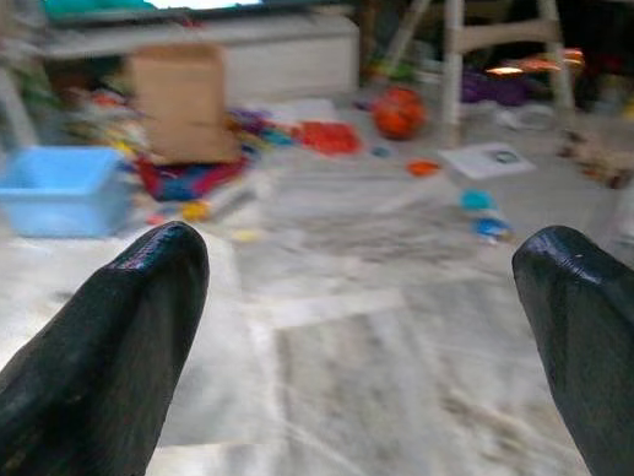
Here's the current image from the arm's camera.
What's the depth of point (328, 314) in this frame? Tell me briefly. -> Roughly 1.111 m from the viewpoint.
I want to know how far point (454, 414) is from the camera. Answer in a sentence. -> It's about 0.925 m away.
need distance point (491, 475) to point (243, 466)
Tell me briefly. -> Just about 0.415 m.
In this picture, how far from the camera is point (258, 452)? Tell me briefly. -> Close to 0.878 m.
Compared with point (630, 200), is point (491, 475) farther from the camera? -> no
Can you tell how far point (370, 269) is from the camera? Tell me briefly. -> 1.225 m or so.
